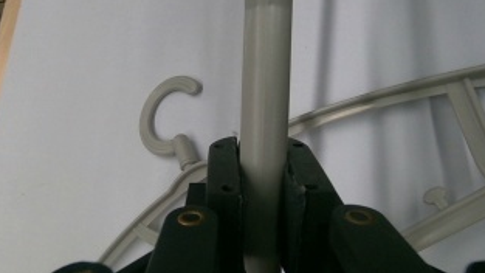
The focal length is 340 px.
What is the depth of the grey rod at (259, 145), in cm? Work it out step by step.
Actual span ≈ 1.2 cm
Opposite edges: (240, 145), (285, 146)
Span in the image = √((285 - 240)² + (146 - 145)²) = 45 px
Depth = focal length × actual span / span in the image = 340 × 1.2 / 45 = 9.1 cm
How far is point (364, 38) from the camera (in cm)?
20.0
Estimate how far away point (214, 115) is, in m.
0.244
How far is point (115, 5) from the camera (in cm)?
33.5
